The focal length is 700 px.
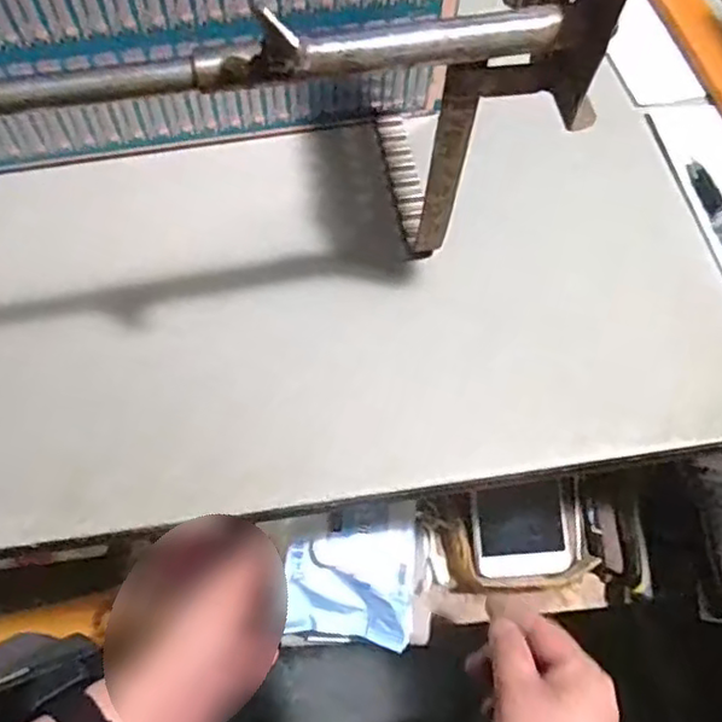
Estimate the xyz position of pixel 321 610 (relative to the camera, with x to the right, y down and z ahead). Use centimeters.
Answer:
(-2.8, 17.8, 51.4)

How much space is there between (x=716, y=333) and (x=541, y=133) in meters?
0.185

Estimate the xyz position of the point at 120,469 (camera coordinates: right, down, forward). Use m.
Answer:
(-0.126, 0.056, 0.367)

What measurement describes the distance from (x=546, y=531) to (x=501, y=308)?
22.7cm

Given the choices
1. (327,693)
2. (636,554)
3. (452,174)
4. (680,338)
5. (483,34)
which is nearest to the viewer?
(483,34)

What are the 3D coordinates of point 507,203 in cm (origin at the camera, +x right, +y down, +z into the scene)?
(10.1, -10.9, 47.6)

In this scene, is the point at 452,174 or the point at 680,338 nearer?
the point at 452,174

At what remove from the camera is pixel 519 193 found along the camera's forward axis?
1.565 feet

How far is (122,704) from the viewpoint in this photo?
397mm

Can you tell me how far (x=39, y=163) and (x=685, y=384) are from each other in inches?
16.37

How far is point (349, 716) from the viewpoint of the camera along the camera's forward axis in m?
1.063

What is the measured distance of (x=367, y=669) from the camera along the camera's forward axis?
1.077m

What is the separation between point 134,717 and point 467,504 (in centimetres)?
28.7

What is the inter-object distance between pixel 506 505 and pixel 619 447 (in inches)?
8.23

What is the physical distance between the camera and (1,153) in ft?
1.414

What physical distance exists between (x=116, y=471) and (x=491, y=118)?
34.4cm

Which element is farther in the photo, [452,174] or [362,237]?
[362,237]

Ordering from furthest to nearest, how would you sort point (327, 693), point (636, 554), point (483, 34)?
1. point (327, 693)
2. point (636, 554)
3. point (483, 34)

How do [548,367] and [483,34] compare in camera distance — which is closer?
[483,34]

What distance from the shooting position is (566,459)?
1.214 feet

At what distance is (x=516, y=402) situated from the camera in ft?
1.293

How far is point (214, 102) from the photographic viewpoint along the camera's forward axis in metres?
0.432

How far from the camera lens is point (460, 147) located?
321 millimetres
